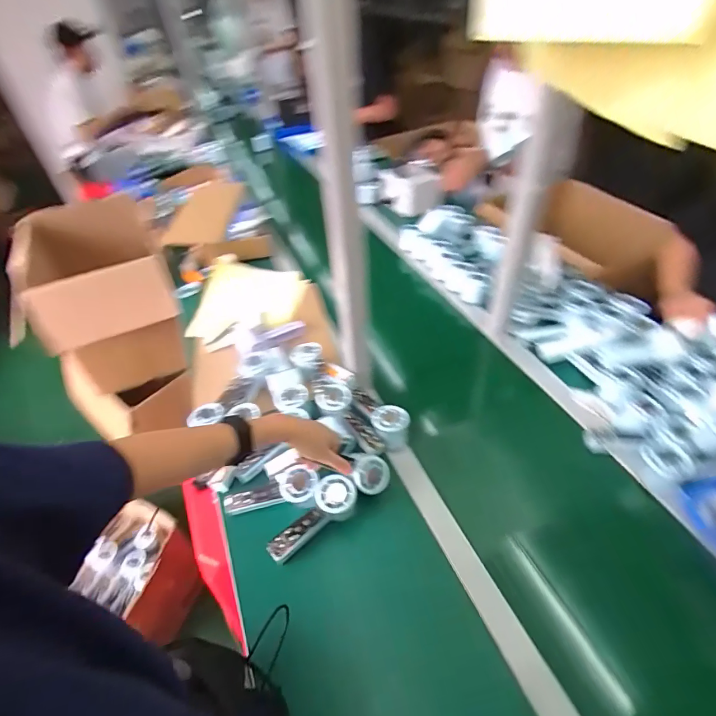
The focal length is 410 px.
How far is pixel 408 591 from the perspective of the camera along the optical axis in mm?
649

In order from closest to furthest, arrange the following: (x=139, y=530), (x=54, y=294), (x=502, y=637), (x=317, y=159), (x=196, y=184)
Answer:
(x=502, y=637)
(x=54, y=294)
(x=139, y=530)
(x=196, y=184)
(x=317, y=159)

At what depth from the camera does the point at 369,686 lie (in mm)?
578

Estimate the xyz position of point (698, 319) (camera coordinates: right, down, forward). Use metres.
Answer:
(0.677, -0.076, 0.829)

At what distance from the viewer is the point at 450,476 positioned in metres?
0.70

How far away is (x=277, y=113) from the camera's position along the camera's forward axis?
2.14 m

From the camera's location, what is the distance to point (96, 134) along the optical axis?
2073 millimetres

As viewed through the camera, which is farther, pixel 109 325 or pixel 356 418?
pixel 109 325

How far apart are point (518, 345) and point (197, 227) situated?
1.21m

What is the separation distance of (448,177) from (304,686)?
1.32m

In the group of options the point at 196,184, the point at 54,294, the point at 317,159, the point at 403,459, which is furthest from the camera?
the point at 317,159

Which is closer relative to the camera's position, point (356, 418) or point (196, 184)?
point (356, 418)

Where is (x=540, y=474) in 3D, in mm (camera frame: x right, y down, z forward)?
(302, 194, 682)

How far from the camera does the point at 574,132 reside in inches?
32.05

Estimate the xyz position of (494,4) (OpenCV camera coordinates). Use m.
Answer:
(0.168, -0.436, 0.520)

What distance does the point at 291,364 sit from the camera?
2.680ft

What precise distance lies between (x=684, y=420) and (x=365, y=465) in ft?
1.72

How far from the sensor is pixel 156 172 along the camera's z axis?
1.90 metres

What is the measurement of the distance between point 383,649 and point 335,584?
4.53 inches

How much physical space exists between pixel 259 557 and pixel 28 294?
0.90 metres

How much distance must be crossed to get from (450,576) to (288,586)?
0.849 feet

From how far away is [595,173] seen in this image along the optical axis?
98.9 centimetres

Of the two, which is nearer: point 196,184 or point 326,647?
point 326,647
